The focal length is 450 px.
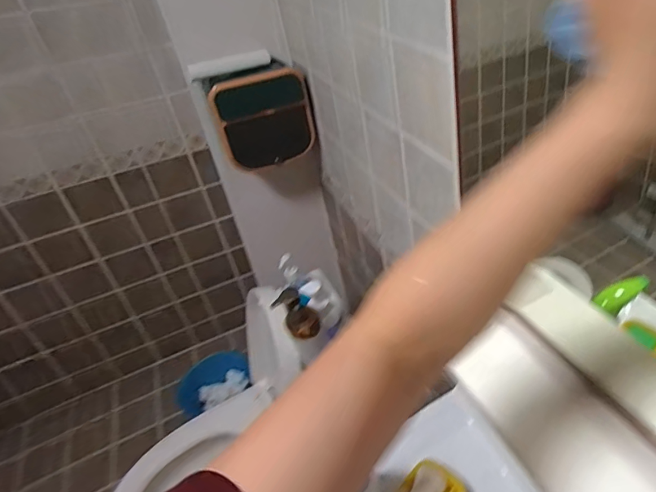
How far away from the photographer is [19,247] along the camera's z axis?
1707 millimetres

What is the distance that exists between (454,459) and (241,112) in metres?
0.835

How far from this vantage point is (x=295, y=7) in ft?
3.382

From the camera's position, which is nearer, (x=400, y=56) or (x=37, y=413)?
(x=400, y=56)

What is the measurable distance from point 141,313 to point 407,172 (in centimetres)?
159.3

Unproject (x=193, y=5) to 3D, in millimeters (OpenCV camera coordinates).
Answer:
(-297, -551, 1035)

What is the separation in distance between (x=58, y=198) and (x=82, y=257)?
250mm

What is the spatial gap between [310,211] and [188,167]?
0.507 meters

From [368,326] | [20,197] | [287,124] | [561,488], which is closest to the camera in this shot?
[368,326]

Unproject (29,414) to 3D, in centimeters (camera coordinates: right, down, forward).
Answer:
(-109.6, 61.1, 207.2)

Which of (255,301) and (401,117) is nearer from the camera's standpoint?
(401,117)

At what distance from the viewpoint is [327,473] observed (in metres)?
0.241

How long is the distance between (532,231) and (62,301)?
1.951 metres

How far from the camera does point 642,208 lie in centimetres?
231.0

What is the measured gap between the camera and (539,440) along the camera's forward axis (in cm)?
43.5

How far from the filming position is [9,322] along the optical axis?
1.867m

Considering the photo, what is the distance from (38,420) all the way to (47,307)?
49.8cm

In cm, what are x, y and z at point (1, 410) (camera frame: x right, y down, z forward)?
(-116.6, 57.7, 203.4)

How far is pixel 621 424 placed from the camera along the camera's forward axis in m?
0.414

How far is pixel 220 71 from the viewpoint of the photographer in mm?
1103

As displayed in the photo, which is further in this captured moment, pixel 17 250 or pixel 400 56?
pixel 17 250

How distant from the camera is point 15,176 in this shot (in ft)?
5.024

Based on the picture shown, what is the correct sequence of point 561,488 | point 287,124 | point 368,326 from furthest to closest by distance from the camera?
point 287,124 → point 561,488 → point 368,326
